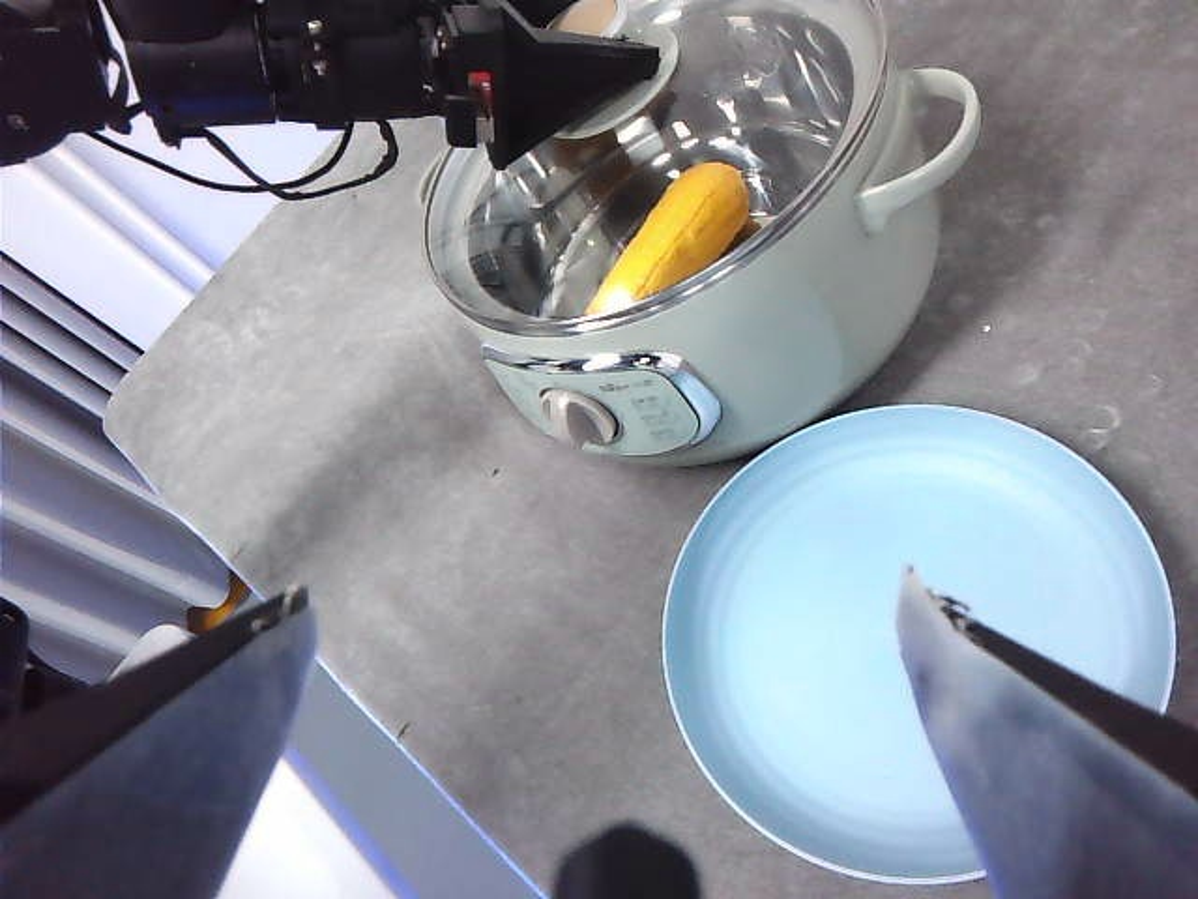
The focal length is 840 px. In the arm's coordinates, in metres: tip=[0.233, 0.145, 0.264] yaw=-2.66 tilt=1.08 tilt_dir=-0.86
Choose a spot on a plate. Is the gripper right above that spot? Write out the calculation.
Plate: pixel (824, 618)
Where the gripper would land: below the picture
Offset right in the picture ≈ -0.001 m
Offset up in the picture ≈ 0.112 m
Picture right, in the arm's axes = (cos(yaw), sin(yaw)) = (cos(-2.66), sin(-2.66)) = (-0.886, -0.463)
Picture up, in the arm's axes = (-sin(yaw), cos(yaw)) = (0.463, -0.886)
Move = offset right × picture right + offset up × picture up = -0.001 × (-0.886, -0.463) + 0.112 × (0.463, -0.886) = (0.053, -0.099) m
New position = tip + move = (0.233, 0.145) + (0.053, -0.099) = (0.286, 0.046) m
Distance to move = √(0.053² + (-0.099)²) = 0.112 m
Lined up (within 0.02 m)? 0.112 ≥ 0.02, so no
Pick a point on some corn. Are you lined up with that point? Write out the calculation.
Corn: pixel (678, 233)
Where the gripper would land: below the picture
Offset right in the picture ≈ -0.030 m
Offset up in the picture ≈ 0.292 m
Picture right, in the arm's axes = (cos(yaw), sin(yaw)) = (cos(-2.66), sin(-2.66)) = (-0.886, -0.463)
Picture up, in the arm's axes = (-sin(yaw), cos(yaw)) = (0.463, -0.886)
Move = offset right × picture right + offset up × picture up = -0.030 × (-0.886, -0.463) + 0.292 × (0.463, -0.886) = (0.162, -0.245) m
New position = tip + move = (0.233, 0.145) + (0.162, -0.245) = (0.395, -0.100) m
Distance to move = √(0.162² + (-0.245)²) = 0.294 m
Lined up (within 0.02 m)? 0.294 ≥ 0.02, so no
